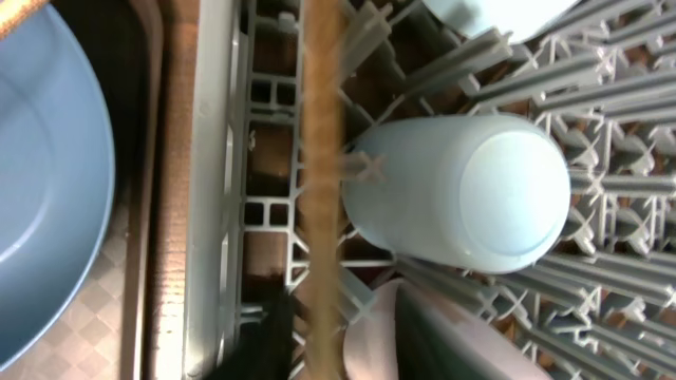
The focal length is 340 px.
Q: As the gripper's camera sees it, which way, up or down, to aim at the large blue plate located at <57, 163>?
A: Up.
Q: Is the gripper currently to the right of the large blue plate located at <57, 163>, so that it must move left? Answer yes or no.
A: Yes.
